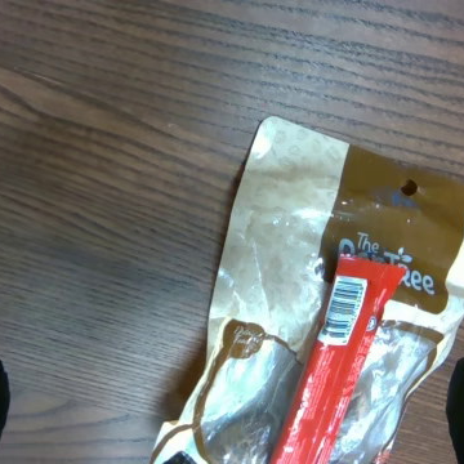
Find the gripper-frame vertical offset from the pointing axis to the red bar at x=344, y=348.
down by 6.3 centimetres
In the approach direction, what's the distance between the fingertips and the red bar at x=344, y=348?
8.3 centimetres
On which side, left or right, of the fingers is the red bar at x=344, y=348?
right
